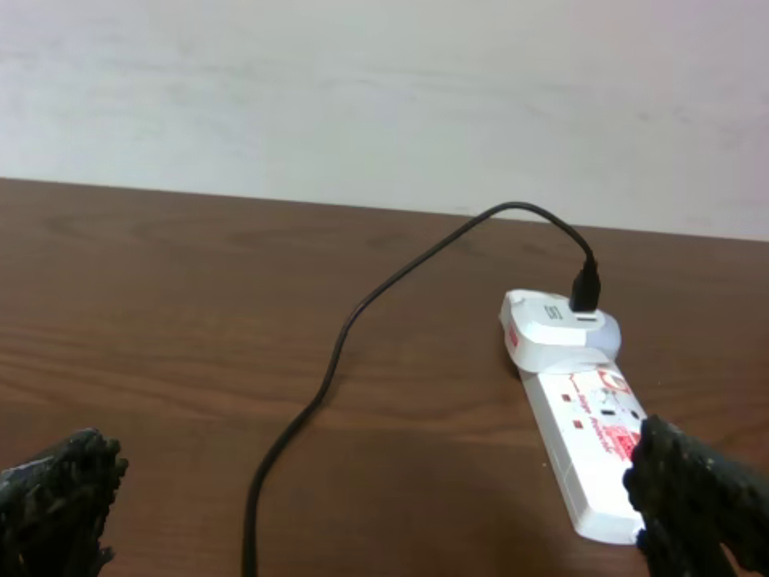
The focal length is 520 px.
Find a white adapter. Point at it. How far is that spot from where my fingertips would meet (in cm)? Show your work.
Where the fingertips would meet: at (359, 477), depth ≈ 9.5 cm
White adapter: at (563, 343), depth ≈ 32.4 cm
Forward = object depth - fingertip depth = 32.4 - 9.5 = 22.9 cm
Right of the fingertips ≈ 12.7 cm
Down from the fingertips ≈ 0.1 cm
Straight-line distance = √(forward² + right² + down²) = √(22.9² + 12.7² + 0.1²) = 26.2 cm
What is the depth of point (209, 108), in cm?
56.4
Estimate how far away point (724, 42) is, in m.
0.52
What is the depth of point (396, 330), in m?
0.41
